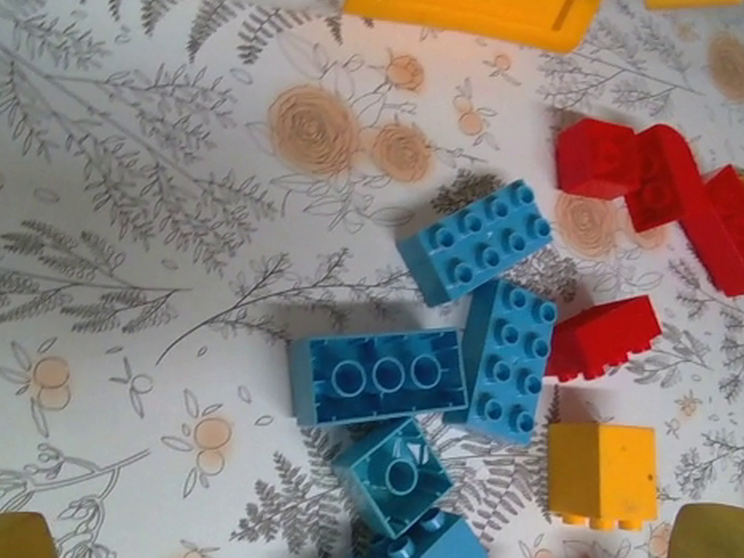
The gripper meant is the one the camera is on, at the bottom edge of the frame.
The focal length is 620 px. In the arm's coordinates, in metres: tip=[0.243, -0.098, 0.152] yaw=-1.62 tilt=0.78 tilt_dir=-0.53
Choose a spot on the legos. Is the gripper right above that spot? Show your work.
Legos: pixel (386, 377)
Going straight down, the gripper lands at: (196, 487)
Gap right in the picture ≈ 0.066 m
Gap up in the picture ≈ 0.039 m
Picture right, in the arm's axes = (cos(yaw), sin(yaw)) = (cos(-1.62), sin(-1.62)) = (-0.049, -0.999)
Picture up, in the arm's axes = (-sin(yaw), cos(yaw)) = (0.999, -0.049)
Move = gap right × picture right + gap up × picture up = 0.066 × (-0.049, -0.999) + 0.039 × (0.999, -0.049) = (0.036, -0.068) m
Target = tip + move = (0.243, -0.098) + (0.036, -0.068) = (0.279, -0.166) m
Length of the move = √(0.036² + (-0.068)²) = 0.077 m
Lined up (within 0.02 m)? 0.077 ≥ 0.02, so no
